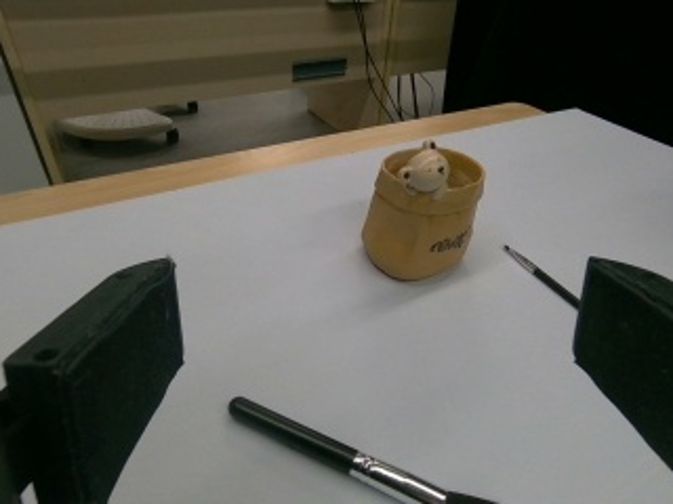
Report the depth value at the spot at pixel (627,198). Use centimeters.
Depth: 47.2 cm.
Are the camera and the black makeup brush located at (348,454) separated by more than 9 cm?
yes
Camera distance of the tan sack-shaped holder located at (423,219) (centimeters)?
31.3 cm from the camera.
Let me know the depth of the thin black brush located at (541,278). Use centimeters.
35.8 cm.
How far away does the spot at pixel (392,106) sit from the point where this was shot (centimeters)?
Roughly 187.1 cm from the viewpoint.
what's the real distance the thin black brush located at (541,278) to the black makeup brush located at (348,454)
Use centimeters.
21.9 cm or so.
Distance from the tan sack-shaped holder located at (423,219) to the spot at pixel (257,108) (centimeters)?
About 214.9 cm, straight-line.
